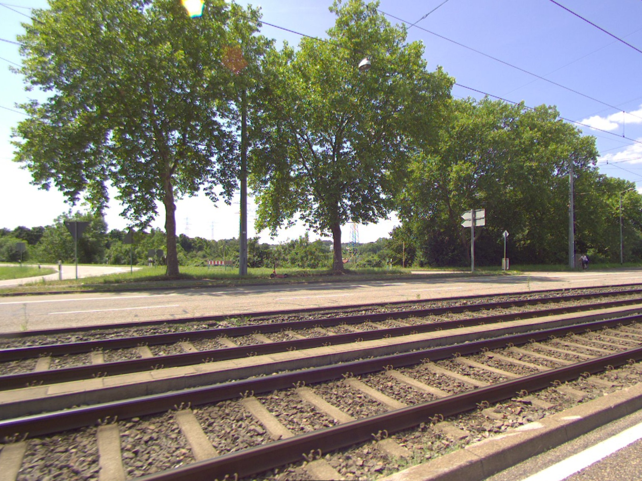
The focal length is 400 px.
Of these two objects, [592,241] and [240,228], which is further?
[592,241]

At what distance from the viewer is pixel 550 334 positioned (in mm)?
7353

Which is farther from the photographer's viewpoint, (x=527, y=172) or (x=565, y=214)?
(x=565, y=214)

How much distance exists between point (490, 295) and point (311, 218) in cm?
2068

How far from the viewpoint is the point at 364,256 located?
45935 mm

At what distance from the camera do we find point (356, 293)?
13.5m

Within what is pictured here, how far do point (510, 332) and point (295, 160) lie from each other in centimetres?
2422

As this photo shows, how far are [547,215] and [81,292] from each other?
49536 millimetres

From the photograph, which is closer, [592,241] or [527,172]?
[527,172]

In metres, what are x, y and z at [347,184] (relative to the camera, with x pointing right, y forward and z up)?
(1.55, 23.29, 3.16)

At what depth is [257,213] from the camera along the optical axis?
28.0 metres

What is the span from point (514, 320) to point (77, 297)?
41.8 ft

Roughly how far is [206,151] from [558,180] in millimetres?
37687

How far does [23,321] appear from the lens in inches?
326

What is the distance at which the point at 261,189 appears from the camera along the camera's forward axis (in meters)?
27.9

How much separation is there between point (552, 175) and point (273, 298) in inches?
1609

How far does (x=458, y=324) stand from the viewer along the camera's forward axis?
8344 millimetres

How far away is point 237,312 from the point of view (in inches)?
333

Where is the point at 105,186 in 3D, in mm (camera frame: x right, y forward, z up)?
(-11259, 20815, 2718)

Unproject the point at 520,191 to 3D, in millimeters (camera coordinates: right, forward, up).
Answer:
(20649, 40581, 4892)

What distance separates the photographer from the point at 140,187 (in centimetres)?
2074

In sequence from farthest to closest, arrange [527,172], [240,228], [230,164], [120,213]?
[527,172]
[240,228]
[230,164]
[120,213]

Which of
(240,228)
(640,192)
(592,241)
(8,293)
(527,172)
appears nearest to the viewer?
(8,293)
